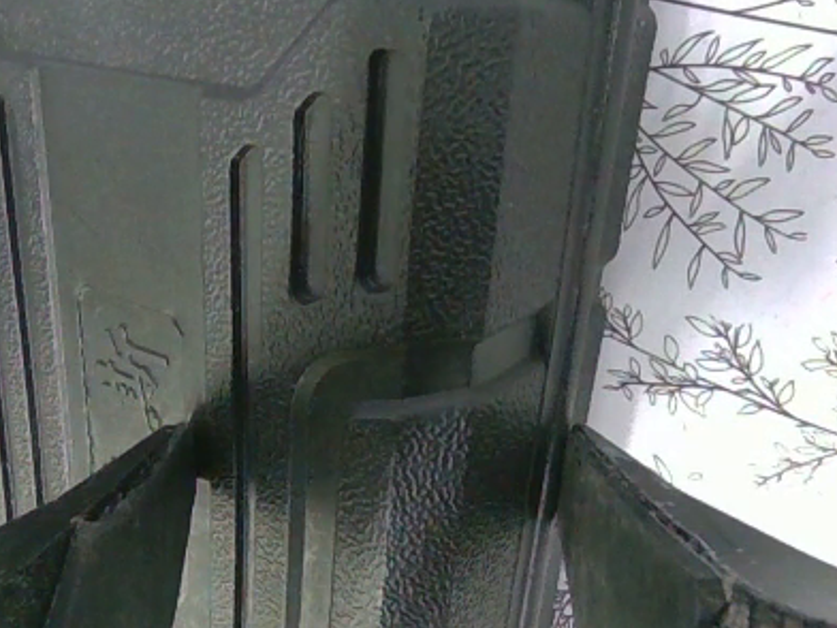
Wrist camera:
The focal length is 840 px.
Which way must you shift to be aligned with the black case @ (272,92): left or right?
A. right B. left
B. left
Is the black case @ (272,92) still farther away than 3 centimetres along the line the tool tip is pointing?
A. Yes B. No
B. No
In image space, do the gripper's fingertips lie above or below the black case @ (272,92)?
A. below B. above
A. below
